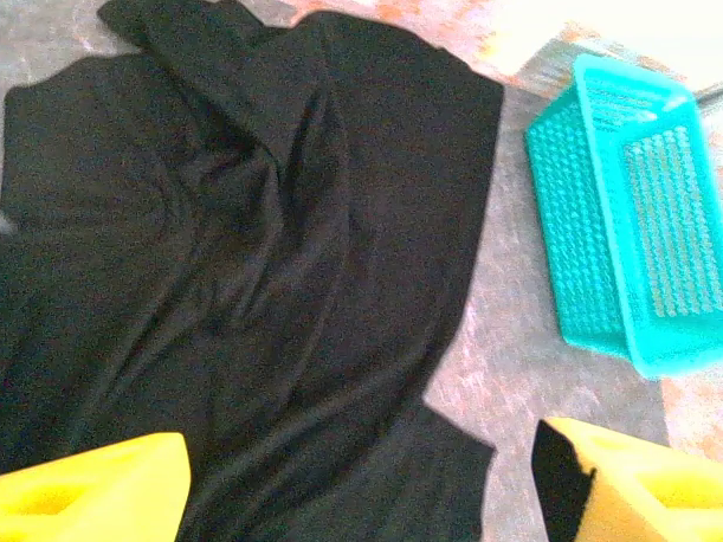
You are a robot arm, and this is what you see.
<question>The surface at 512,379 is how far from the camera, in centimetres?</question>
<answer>Approx. 51.5 cm.</answer>
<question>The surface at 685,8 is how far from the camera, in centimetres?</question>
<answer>Approx. 50.7 cm.</answer>
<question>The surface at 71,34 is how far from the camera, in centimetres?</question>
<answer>Approx. 34.4 cm.</answer>
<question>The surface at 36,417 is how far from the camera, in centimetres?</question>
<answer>Approx. 29.2 cm.</answer>
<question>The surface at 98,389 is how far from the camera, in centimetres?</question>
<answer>Approx. 31.4 cm.</answer>
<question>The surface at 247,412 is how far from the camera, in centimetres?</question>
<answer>Approx. 35.8 cm.</answer>
